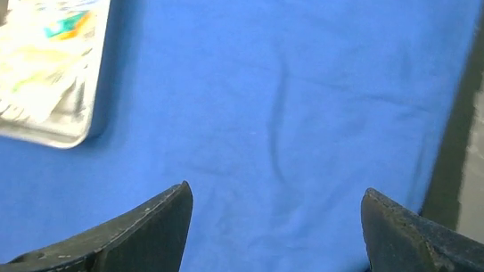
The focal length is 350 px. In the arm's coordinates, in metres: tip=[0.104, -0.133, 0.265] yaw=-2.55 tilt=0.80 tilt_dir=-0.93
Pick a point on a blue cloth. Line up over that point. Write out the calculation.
Blue cloth: pixel (285, 67)
Going straight down, the gripper lands at: (287, 150)
Error right in the image ≈ -0.002 m
Error up in the image ≈ 0.093 m
Image right, in the arm's axes = (cos(yaw), sin(yaw)) = (cos(-2.55), sin(-2.55)) = (-0.830, -0.558)
Image up, in the arm's axes = (-sin(yaw), cos(yaw)) = (0.558, -0.830)
Move = error right × image right + error up × image up = -0.002 × (-0.830, -0.558) + 0.093 × (0.558, -0.830) = (0.054, -0.076) m
Goal = tip + move = (0.104, -0.133) + (0.054, -0.076) = (0.158, -0.209) m
Distance to move = √(0.054² + (-0.076)²) = 0.093 m
Lined up already (within 0.02 m)? 0.093 ≥ 0.02, so no
